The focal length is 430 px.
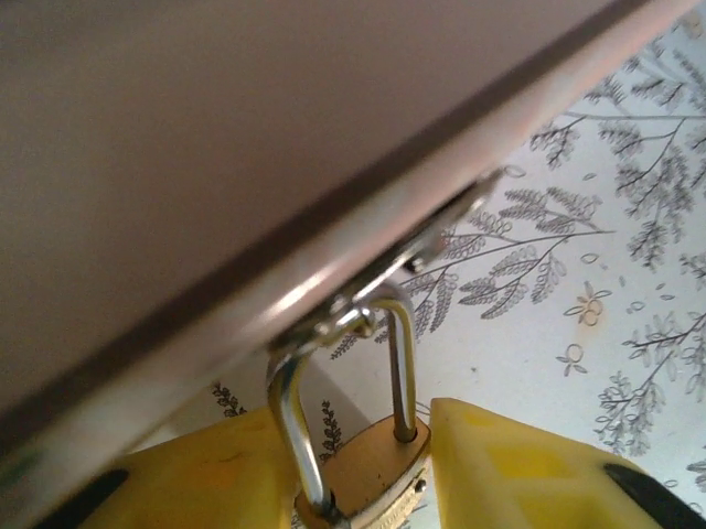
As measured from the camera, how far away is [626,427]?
13.1 cm

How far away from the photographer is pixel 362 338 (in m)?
0.109

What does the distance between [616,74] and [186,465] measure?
177mm

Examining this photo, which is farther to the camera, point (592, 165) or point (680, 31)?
point (680, 31)

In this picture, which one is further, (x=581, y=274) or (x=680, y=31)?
(x=680, y=31)

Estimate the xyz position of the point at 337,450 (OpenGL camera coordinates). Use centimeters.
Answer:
(-0.5, -4.5, -10.4)

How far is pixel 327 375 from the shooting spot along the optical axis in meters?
0.105

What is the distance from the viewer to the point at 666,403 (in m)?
0.137

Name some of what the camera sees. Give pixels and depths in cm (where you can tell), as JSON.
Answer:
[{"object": "silver shackle", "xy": [399, 353]}, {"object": "metal hasp", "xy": [370, 303]}, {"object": "padlock", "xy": [373, 485], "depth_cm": 8.3}]

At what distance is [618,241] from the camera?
140 millimetres

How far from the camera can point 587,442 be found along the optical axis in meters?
0.126

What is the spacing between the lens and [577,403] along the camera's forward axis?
0.126m

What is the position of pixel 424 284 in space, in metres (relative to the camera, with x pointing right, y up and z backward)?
(0.018, -0.005, -0.117)

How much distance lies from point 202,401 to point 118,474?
0.032 metres

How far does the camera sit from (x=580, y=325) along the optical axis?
0.131 meters

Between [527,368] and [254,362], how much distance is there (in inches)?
3.03

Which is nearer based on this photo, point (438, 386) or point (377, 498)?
point (377, 498)

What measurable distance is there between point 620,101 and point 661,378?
0.095m
